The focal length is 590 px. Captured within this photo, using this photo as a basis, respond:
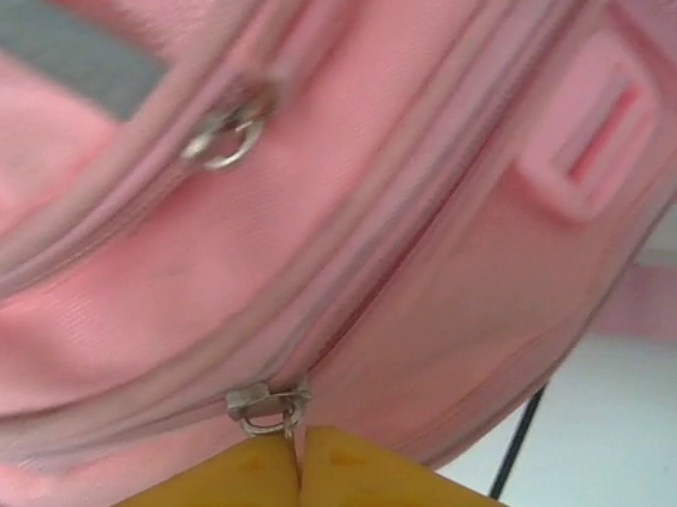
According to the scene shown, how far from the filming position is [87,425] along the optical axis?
8.9 centimetres

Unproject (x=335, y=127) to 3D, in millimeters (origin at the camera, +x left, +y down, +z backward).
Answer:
(1, -20, -92)

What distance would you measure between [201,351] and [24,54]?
0.05 meters

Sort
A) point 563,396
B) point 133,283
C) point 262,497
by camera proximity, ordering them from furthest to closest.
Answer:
point 563,396 > point 133,283 > point 262,497

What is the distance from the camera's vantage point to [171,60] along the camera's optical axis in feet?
0.27

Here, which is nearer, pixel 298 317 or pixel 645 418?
pixel 298 317

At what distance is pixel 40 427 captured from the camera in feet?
0.29

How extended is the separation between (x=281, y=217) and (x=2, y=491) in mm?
70

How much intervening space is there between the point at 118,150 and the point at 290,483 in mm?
50

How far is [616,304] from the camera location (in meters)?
0.21

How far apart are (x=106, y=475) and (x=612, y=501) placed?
0.17 metres

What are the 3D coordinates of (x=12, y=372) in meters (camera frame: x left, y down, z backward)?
(0.052, 0.019, -0.089)

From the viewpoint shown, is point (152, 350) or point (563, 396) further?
point (563, 396)

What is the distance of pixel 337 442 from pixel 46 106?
2.52 inches

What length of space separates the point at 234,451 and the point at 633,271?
0.17m

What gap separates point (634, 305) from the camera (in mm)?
208

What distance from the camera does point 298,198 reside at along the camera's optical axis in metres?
0.09

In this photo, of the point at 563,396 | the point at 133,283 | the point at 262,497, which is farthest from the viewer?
the point at 563,396

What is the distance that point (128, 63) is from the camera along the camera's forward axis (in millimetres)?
81

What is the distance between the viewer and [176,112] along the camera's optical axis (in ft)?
0.26

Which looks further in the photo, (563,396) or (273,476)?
(563,396)

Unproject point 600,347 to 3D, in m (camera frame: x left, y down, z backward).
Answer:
(-0.088, 0.032, -0.205)

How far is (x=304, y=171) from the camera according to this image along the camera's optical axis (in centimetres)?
9.2
